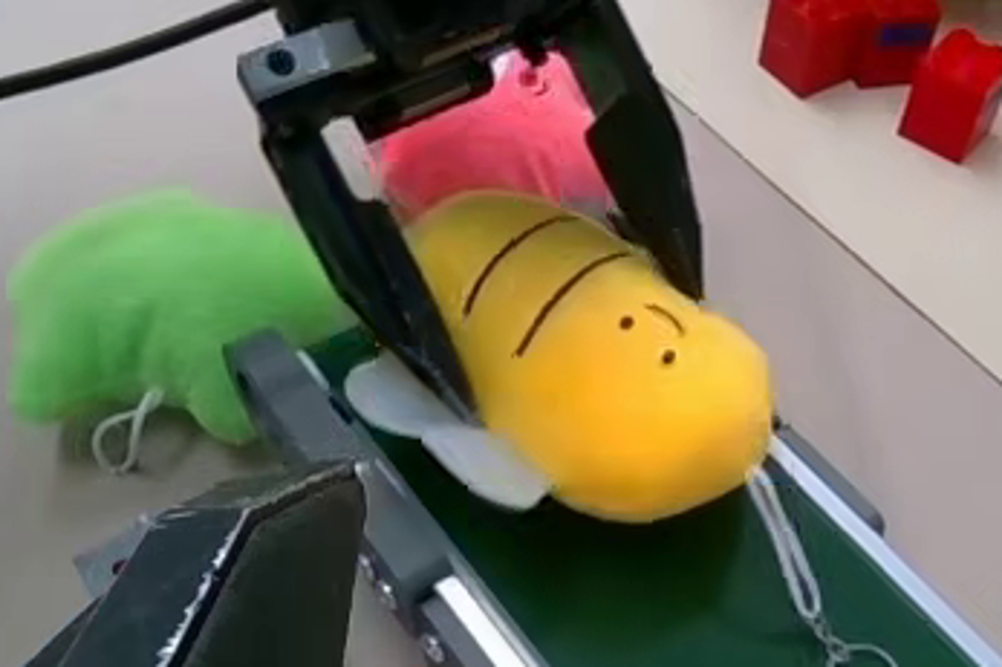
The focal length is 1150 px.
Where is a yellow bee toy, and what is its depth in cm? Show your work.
Pixel: (587, 362)
Edges: (429, 287), (735, 488)
Apparent size = √((735 − 429)² + (488 − 287)²) = 366 px
Real size ≈ 8.9 cm
Depth = focal length × real size ÷ apparent size = 1150 × 8.9 ÷ 366 = 28.0 cm
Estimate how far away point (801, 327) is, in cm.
41.4
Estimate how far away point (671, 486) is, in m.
0.251
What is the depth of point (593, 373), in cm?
25.4
